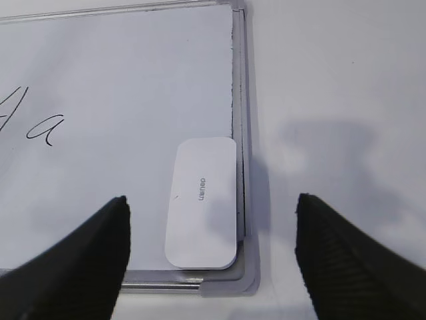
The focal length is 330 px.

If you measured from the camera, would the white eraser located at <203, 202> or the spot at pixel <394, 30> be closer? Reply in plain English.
Closer: the white eraser located at <203, 202>
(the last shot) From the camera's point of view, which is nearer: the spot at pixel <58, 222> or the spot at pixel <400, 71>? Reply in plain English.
The spot at pixel <58, 222> is closer.
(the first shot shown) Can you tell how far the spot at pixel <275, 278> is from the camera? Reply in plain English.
I'd say 286 millimetres.
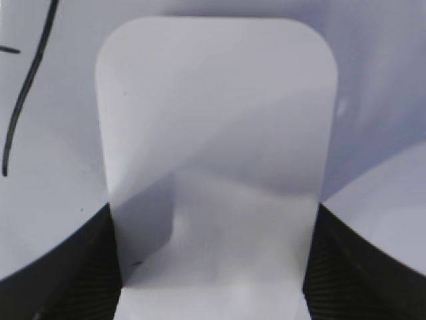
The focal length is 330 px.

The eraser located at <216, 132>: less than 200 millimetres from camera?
Yes
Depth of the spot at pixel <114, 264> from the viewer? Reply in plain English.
99 millimetres from the camera.
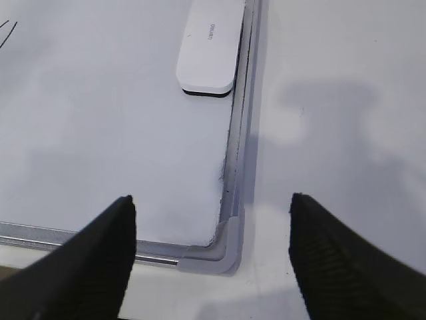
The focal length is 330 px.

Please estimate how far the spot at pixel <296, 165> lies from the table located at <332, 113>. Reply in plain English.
I'd say 74 millimetres.
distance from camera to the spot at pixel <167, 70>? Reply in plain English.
371 millimetres from the camera.
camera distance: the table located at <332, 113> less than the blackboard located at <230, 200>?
No
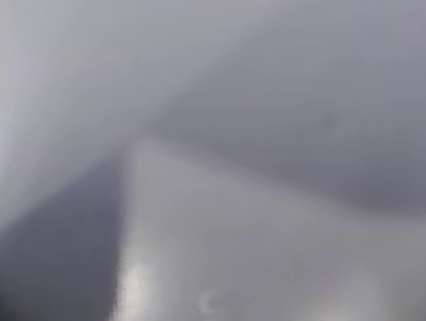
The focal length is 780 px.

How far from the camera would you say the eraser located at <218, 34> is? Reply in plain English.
Approximately 93 millimetres.
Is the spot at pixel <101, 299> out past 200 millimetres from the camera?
No
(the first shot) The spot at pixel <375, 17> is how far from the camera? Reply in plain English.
Close to 469 millimetres.
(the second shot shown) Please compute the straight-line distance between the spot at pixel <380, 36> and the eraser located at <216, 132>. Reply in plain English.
Roughly 64 millimetres in a straight line.
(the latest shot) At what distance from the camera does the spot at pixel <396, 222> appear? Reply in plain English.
I'd estimate 104 millimetres.
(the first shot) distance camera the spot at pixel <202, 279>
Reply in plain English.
I'd estimate 275 millimetres.
